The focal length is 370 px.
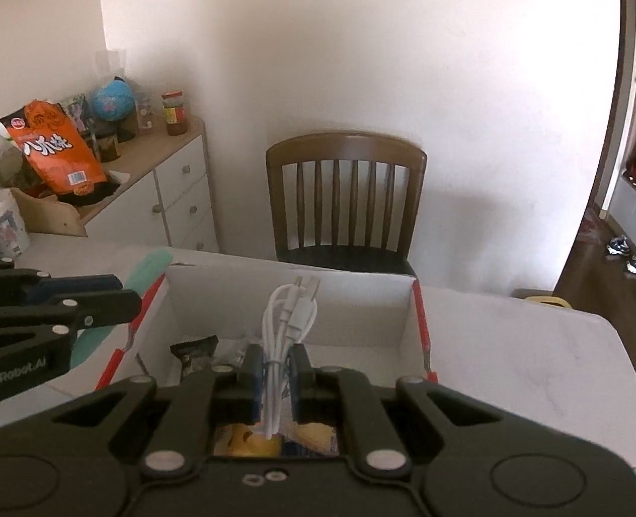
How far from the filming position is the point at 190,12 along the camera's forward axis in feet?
2.701

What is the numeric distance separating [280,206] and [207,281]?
2.407ft

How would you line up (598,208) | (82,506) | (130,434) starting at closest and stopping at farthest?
1. (82,506)
2. (130,434)
3. (598,208)

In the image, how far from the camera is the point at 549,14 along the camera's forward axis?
696 mm

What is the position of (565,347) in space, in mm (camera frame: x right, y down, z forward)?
(337, 113, 415)

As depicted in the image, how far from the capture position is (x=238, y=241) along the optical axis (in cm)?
123.3

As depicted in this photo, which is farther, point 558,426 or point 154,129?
point 154,129

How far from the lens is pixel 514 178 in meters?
0.971

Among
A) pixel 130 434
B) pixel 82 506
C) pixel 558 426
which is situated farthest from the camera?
pixel 558 426

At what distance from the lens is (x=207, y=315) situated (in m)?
0.389

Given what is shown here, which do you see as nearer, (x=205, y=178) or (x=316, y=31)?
(x=316, y=31)

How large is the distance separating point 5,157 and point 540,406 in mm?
997

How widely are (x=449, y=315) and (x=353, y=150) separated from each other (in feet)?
2.158

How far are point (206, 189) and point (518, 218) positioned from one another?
974 mm

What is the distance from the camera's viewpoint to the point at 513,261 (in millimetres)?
1110

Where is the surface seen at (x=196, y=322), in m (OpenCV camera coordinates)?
(-0.133, 0.070, 0.393)

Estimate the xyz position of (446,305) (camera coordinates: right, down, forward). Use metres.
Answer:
(0.167, 0.059, 0.465)

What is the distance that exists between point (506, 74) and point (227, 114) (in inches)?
31.14

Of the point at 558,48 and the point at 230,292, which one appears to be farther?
the point at 558,48

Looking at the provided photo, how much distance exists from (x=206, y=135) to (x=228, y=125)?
3.15 inches

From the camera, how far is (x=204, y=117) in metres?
1.020

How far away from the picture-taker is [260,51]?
882mm

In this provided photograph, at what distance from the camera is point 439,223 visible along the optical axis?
1095mm
